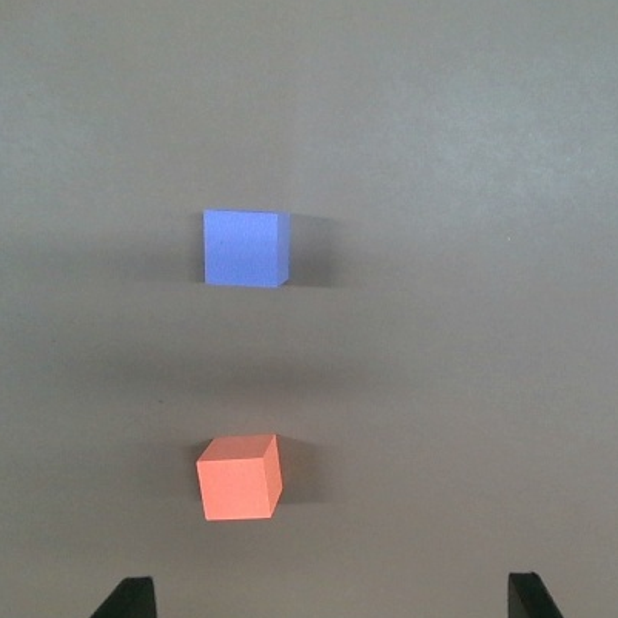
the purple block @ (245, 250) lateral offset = left: 0.088 m
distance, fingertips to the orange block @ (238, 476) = 0.393 m
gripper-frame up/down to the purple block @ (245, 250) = up: 0.117 m
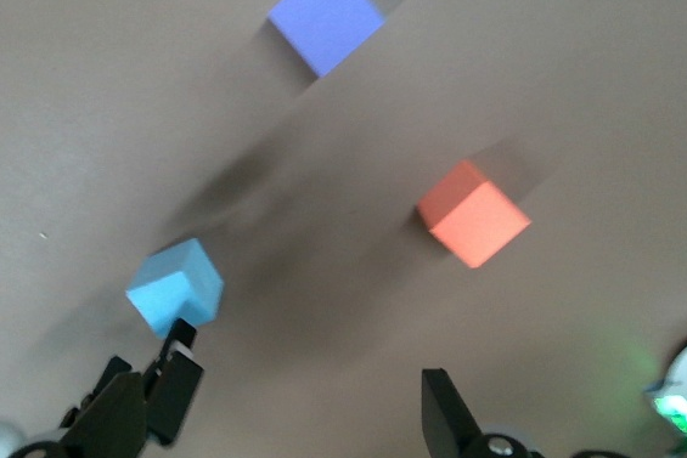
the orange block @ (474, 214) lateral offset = right: 0.150 m
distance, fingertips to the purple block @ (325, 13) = 0.254 m
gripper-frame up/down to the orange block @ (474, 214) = up: 0.025 m
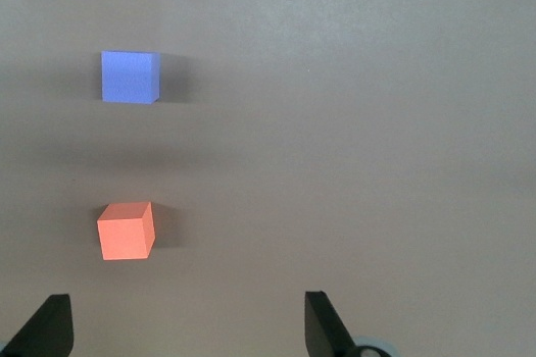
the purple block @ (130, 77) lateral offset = left: 0.087 m
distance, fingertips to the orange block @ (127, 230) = 0.382 m
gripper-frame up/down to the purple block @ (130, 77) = up: 0.117 m
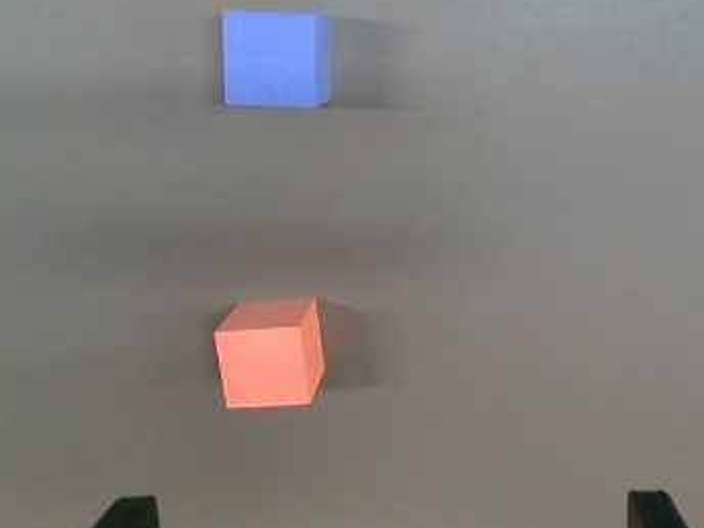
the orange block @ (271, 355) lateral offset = left: 0.110 m
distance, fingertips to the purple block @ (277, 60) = 0.390 m
